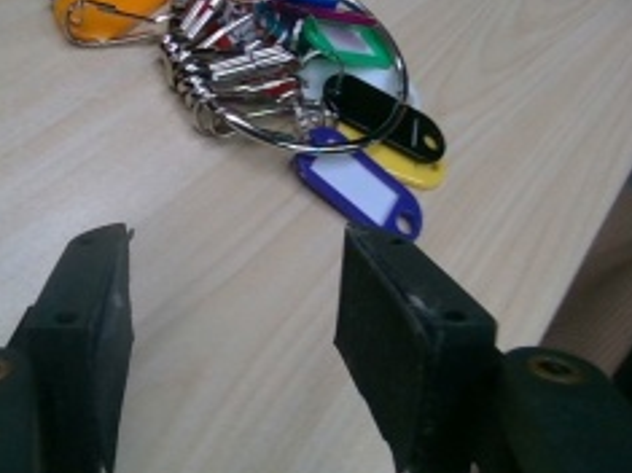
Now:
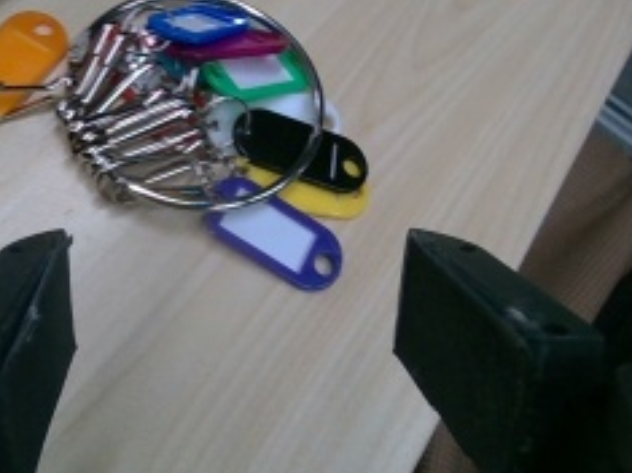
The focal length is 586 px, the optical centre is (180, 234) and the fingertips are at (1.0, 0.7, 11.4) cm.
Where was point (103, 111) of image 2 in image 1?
[206, 48]
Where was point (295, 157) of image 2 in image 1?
[381, 122]
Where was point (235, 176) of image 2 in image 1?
[326, 125]
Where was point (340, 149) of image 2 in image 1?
[420, 124]
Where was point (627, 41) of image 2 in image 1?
out of view
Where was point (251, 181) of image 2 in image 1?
[340, 133]
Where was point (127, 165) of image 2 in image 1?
[226, 99]
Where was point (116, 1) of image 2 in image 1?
out of view
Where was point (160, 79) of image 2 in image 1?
[256, 33]
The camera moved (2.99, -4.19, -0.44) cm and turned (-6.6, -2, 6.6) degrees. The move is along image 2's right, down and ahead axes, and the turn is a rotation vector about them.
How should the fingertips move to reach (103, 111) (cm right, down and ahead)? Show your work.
Match in image 1: (206, 48)
Lens distortion: small
Corrected for the turn = (206, 48) rotated by (6.6, 2, -6.6) degrees = (202, -33)
Shift in y = -33 - 111 = -144 px
Pixels from centre = -33 - 234 = -267 px
Depth = (focal length × move down - pixels from centre × move ahead) / shift = (586 × (-4.19) - (-267) × (-0.44)) / (-144) = (-2455.34 - 117.48) / (-144) = -2572.82 / (-144) = 17.9 cm
Right of the camera = (x - centre x) × depth / focal length = (103 - 180) × 17.9 / 586 = -2.4 cm
Down from the camera = (y - centre y) × depth / focal length = (111 - 234) × 17.9 / 586 = -3.8 cm
From the fingertips = (right, down, depth) - fingertips = (-2.4, -3.8, 17.9) - (1.0, 0.7, 11.4) = (-3.4, -4.5, 6.5) cm
Would the fingertips close on that exact spot? no
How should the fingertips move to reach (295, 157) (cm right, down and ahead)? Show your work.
Match in image 1: (381, 122)
Lens distortion: small
Corrected for the turn = (381, 122) rotated by (6.6, 2, -6.6) degrees = (392, 23)
Shift in y = 23 - 157 = -134 px
Pixels from centre = 23 - 234 = -211 px
Depth = (focal length × move down - pixels from centre × move ahead) / shift = (586 × (-4.19) - (-211) × (-0.44)) / (-134) = (-2455.34 - 92.84) / (-134) = -2548.18 / (-134) = 19.0 cm
Right of the camera = (x - centre x) × depth / focal length = (295 - 180) × 19.0 / 586 = 3.7 cm
Down from the camera = (y - centre y) × depth / focal length = (157 - 234) × 19.0 / 586 = -2.5 cm
From the fingertips = (right, down, depth) - fingertips = (3.7, -2.5, 19.0) - (1.0, 0.7, 11.4) = (2.7, -3.2, 7.6) cm
Would the fingertips close on that exact spot? no
